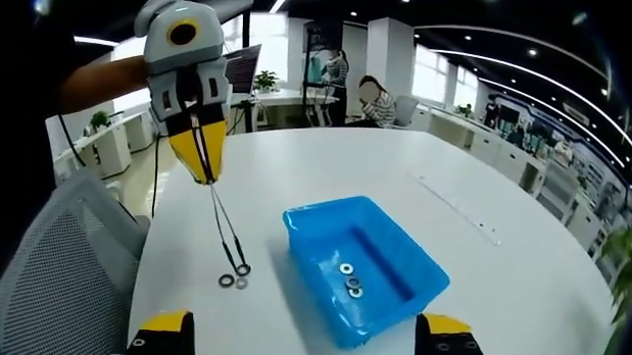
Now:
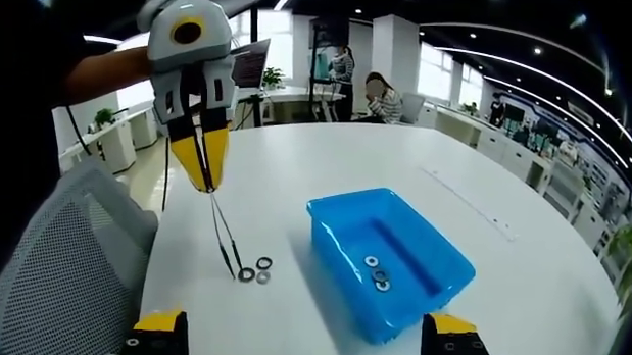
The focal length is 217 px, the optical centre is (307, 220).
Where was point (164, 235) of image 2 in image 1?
[154, 239]
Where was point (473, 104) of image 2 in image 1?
[468, 106]
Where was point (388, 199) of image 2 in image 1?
[366, 207]
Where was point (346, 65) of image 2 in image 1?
[340, 69]
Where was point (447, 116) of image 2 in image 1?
[441, 118]
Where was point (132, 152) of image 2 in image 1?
[127, 155]
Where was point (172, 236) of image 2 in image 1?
[162, 240]
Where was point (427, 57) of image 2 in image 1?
[422, 60]
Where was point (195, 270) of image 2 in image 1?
[180, 276]
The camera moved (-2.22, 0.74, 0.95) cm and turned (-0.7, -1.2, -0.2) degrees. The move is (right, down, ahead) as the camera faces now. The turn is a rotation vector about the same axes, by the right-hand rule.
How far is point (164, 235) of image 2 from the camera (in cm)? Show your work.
Match in image 1: (154, 239)
Lens distortion: too large to triangulate
Depth by eye ≈ 26.5 cm
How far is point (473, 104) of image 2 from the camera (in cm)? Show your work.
Match in image 1: (468, 106)
Lens distortion: too large to triangulate
Depth by eye ≈ 366.2 cm
